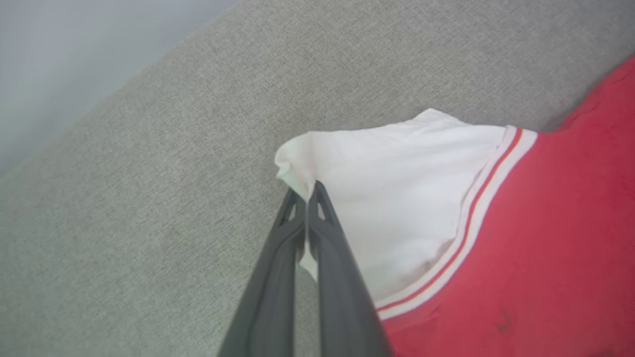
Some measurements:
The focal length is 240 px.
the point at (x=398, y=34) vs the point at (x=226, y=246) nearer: The point at (x=226, y=246)
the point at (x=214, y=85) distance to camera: 7.3 inches
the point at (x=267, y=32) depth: 7.6 inches
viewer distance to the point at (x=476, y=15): 7.2 inches
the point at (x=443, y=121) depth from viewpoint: 6.6 inches
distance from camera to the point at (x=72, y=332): 6.0 inches
